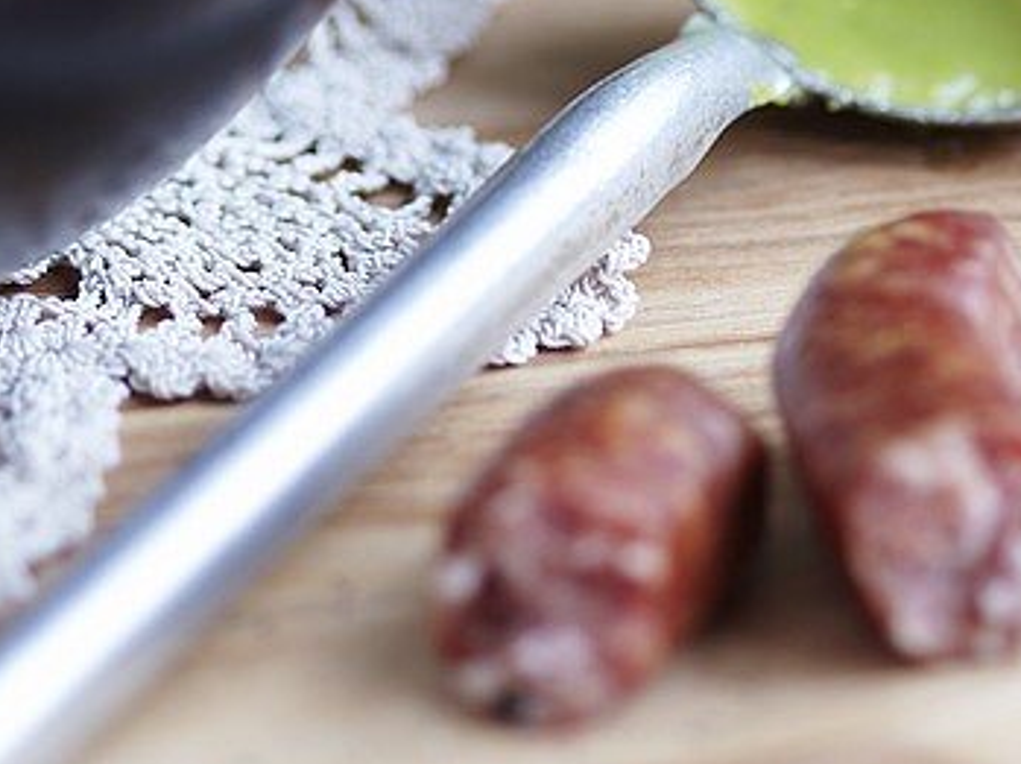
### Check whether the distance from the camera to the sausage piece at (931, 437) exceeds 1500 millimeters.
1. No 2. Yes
1

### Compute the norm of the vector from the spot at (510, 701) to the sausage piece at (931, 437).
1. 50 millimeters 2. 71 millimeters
1

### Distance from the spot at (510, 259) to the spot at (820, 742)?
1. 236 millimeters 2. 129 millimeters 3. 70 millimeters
3

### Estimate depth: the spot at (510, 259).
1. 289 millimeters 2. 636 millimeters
2

